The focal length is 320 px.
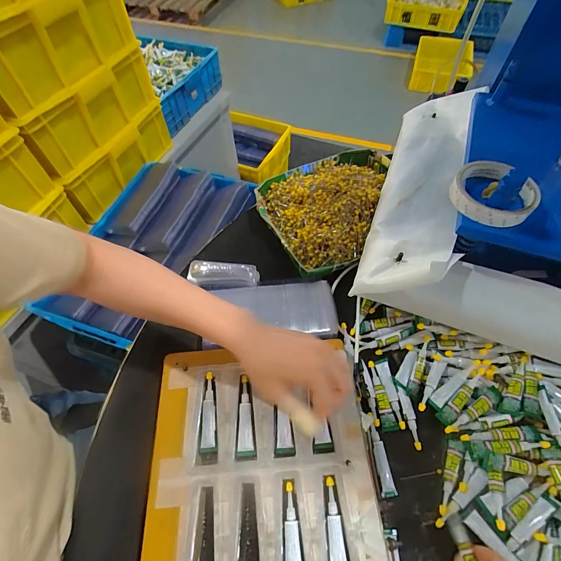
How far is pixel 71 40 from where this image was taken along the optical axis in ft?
1.917

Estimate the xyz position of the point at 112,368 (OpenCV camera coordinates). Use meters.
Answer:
(-0.387, 0.202, 0.731)

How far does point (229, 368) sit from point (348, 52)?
2.276 meters

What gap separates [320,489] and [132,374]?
270 millimetres

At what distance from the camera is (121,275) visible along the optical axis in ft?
1.053

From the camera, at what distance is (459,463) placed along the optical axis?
0.350 meters

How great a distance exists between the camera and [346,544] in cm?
29.7

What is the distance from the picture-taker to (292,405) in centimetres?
30.1

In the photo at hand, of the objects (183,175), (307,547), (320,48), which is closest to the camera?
(307,547)

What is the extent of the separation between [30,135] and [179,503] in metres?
0.695

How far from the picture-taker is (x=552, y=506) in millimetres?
312

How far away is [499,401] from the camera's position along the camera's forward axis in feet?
1.232

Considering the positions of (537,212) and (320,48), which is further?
(320,48)

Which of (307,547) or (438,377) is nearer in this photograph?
(307,547)

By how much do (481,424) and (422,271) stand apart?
0.188 m

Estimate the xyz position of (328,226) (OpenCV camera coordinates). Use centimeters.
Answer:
(7.5, -8.4, 49.7)

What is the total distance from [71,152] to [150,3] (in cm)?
205.2

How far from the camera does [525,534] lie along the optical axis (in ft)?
1.015

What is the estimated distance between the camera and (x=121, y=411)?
0.405m

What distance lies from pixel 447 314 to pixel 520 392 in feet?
0.376

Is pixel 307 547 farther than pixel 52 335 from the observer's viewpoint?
No

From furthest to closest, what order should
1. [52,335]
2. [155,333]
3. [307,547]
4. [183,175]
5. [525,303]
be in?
[183,175] → [52,335] → [155,333] → [525,303] → [307,547]

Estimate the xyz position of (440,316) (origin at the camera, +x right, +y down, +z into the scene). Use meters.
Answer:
(0.212, 0.047, 0.419)
